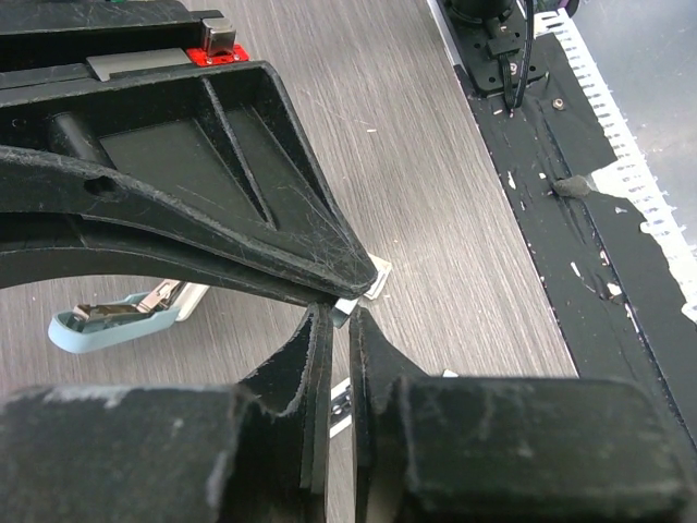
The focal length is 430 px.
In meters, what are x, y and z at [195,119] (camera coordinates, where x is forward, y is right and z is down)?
(0.134, -0.049, -0.046)

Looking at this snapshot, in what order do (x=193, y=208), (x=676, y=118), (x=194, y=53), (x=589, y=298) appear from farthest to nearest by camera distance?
(x=676, y=118)
(x=589, y=298)
(x=194, y=53)
(x=193, y=208)

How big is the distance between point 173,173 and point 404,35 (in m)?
0.384

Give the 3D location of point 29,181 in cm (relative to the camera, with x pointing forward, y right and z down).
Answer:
(9.7, -7.4, -1.9)

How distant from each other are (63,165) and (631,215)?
16.22 inches

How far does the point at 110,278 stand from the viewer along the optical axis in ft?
1.255

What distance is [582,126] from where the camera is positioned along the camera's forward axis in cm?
39.0

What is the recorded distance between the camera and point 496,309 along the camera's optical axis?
35.7 cm

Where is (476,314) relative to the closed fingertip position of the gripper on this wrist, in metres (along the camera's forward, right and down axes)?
(0.207, 0.109, 0.024)

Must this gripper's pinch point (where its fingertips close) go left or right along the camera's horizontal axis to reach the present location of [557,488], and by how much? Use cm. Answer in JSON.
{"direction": "right", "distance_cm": 1.8}

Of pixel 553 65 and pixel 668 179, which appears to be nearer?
pixel 668 179

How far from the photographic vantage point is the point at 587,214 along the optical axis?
371 millimetres

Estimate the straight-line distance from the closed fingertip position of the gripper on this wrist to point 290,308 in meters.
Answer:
0.223

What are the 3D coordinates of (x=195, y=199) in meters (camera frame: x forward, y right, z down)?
(0.120, -0.043, -0.018)

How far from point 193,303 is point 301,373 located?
0.301m

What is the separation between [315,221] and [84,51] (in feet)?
0.259

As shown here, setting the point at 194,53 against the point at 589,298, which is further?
the point at 589,298

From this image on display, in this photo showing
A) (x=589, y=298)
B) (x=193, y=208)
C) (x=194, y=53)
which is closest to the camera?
(x=193, y=208)

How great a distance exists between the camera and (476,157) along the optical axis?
15.42 inches

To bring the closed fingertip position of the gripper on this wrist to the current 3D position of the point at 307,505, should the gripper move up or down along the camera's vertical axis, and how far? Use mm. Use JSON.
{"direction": "down", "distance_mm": 21}

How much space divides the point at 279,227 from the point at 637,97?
16.59 inches

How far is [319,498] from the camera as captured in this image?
7.1cm

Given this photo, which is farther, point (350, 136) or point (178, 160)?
point (350, 136)

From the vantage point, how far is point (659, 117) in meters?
0.390

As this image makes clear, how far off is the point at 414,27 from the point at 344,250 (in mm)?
385

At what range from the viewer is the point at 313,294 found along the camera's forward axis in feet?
0.467

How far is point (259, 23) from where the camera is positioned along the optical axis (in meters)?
0.443
